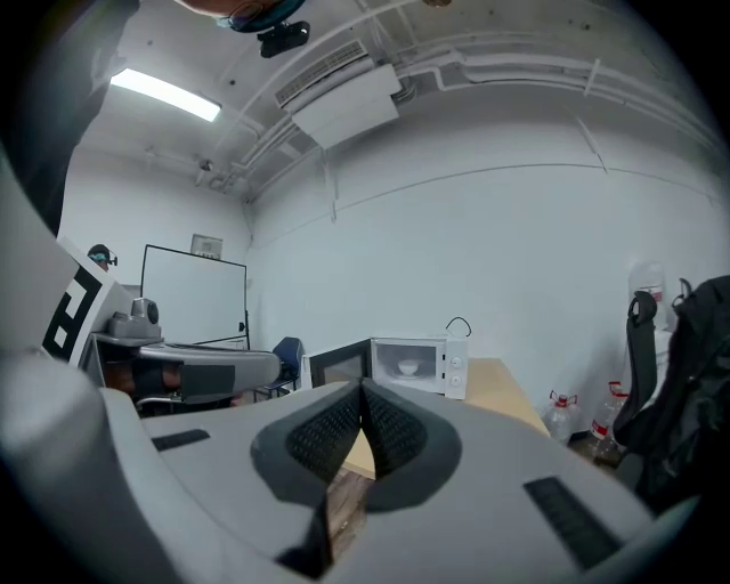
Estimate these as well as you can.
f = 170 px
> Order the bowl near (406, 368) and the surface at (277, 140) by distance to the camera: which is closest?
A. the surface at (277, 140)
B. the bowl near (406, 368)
B
